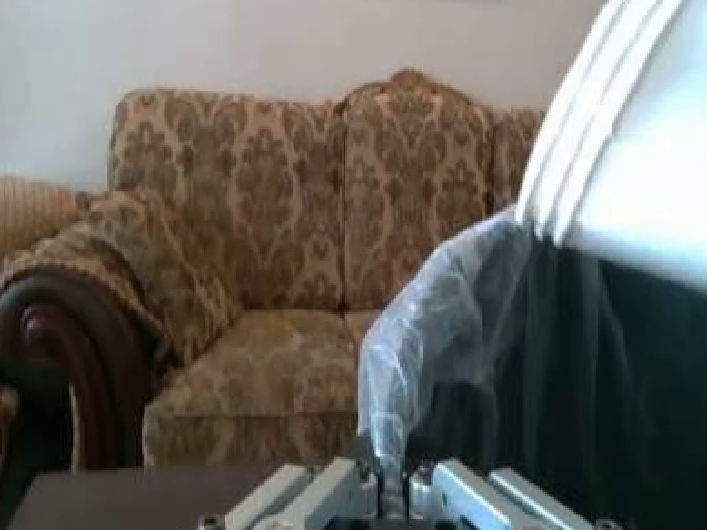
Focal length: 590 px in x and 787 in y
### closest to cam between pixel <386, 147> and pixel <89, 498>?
Pixel <89, 498>

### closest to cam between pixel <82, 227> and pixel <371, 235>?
Pixel <82, 227>

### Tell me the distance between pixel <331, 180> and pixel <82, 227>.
About 0.82 meters

